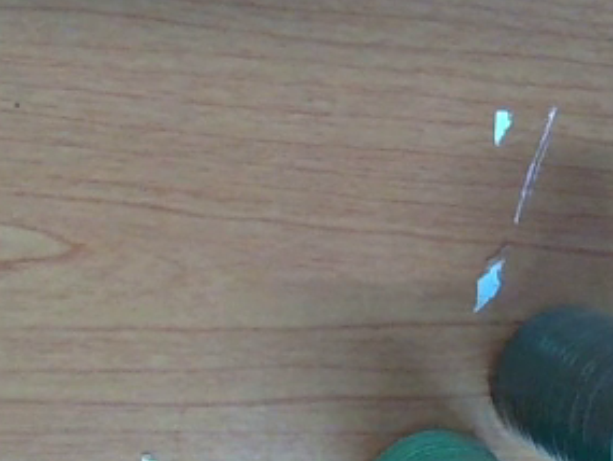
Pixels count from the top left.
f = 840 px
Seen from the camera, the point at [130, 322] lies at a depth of 19.2 cm.
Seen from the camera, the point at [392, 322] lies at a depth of 20.2 cm.
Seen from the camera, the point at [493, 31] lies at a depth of 20.5 cm.
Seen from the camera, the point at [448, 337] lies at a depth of 20.5 cm.
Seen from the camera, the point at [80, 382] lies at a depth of 19.0 cm.
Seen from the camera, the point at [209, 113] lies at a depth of 19.4 cm.
